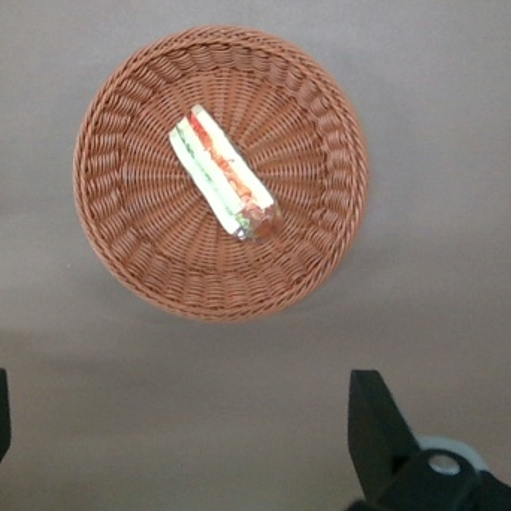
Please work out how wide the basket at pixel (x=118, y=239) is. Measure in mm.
Close to 292 mm.
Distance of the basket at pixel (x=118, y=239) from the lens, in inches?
It's roughly 24.0 in from the lens.
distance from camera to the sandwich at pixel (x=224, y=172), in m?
It's 0.547 m away.
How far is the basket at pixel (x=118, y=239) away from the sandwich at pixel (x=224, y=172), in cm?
Just about 14.5 cm.
